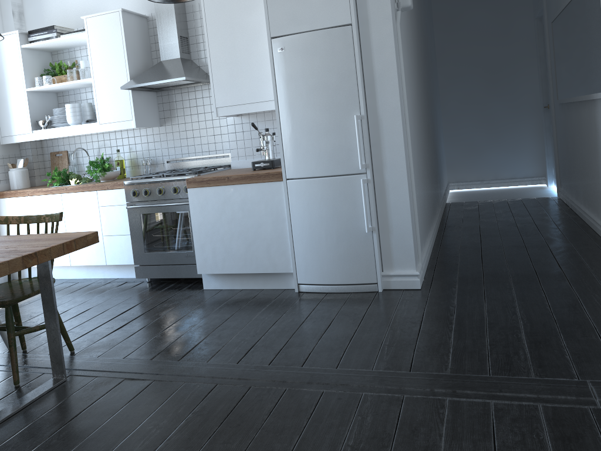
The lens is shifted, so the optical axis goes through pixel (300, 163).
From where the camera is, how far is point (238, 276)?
393cm

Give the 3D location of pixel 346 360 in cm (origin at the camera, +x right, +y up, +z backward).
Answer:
(23, -96, -254)

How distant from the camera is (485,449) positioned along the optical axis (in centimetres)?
175

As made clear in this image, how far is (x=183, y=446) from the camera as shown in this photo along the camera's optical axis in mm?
1955

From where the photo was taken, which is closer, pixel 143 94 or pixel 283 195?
pixel 283 195

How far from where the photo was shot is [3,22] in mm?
5215

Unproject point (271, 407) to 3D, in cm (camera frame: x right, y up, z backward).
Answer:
(-12, -102, -217)

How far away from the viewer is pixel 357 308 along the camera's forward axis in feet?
10.6

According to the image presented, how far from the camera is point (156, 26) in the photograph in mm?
4831

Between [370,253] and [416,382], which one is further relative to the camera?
[370,253]

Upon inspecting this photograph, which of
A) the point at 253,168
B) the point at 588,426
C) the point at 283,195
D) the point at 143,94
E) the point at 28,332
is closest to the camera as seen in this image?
the point at 588,426

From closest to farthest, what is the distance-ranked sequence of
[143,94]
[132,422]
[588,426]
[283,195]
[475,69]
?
[588,426] → [132,422] → [283,195] → [143,94] → [475,69]

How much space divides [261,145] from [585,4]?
2.84 meters

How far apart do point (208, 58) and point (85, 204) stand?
5.83 feet

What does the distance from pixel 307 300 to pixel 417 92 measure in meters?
2.18

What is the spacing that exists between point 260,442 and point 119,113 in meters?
3.38

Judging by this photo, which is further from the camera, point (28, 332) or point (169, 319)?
point (169, 319)

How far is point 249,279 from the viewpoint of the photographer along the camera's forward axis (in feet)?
12.8

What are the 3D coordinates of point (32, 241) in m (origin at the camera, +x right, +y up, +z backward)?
(-1.42, -0.41, -2.73)

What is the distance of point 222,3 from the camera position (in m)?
4.03

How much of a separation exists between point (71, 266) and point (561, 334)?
4.13 m

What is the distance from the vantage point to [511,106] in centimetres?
766

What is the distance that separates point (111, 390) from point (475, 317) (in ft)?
6.40
